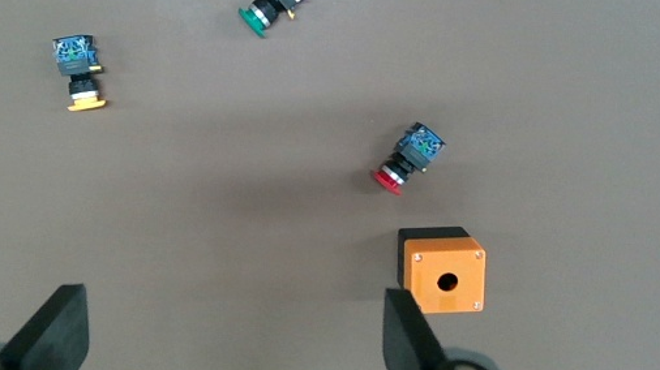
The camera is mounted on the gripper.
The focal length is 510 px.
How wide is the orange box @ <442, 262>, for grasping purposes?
~9 cm
